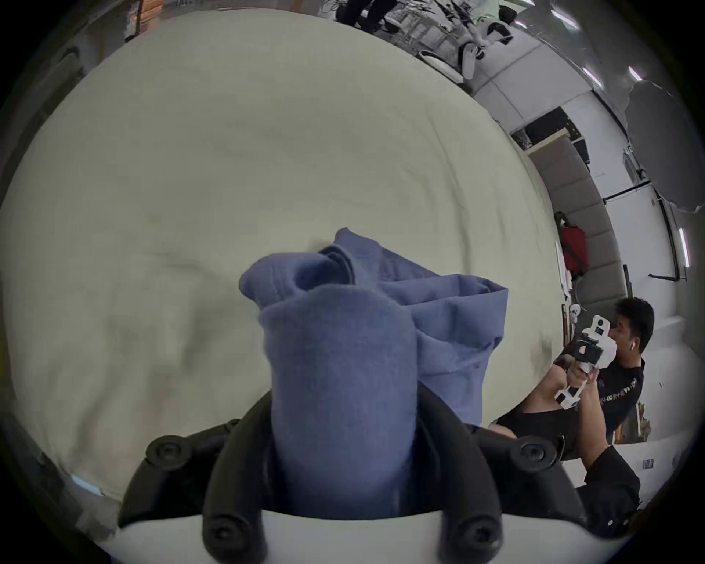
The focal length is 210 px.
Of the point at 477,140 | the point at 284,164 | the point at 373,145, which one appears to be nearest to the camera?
the point at 284,164

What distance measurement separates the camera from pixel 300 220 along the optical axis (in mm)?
155

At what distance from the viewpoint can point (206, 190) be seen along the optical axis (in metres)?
0.12

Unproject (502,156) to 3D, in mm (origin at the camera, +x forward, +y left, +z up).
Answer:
(523, -528, 444)

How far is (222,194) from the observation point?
0.430 feet

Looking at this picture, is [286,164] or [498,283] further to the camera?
[498,283]

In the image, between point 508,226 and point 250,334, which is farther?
point 508,226

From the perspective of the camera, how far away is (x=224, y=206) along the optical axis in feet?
0.43

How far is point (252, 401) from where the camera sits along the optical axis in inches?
4.64

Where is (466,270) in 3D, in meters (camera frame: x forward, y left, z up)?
(0.238, -0.143, 0.015)

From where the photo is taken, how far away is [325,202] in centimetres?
16.8

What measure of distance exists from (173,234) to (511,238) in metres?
0.52

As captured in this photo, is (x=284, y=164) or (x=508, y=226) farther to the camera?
(x=508, y=226)

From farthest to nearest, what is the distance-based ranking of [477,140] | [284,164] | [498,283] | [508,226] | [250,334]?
[477,140], [508,226], [498,283], [284,164], [250,334]

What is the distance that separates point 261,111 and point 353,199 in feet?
0.48

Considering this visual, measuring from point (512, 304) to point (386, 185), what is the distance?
294 millimetres

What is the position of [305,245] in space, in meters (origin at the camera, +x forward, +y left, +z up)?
(0.153, 0.036, 0.028)

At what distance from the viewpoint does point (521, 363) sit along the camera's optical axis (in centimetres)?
29.3

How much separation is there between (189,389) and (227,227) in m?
0.12

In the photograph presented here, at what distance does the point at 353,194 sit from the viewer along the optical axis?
0.18 metres

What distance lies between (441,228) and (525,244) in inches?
14.53

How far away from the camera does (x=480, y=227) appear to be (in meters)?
0.28

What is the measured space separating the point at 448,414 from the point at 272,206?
16.9 centimetres
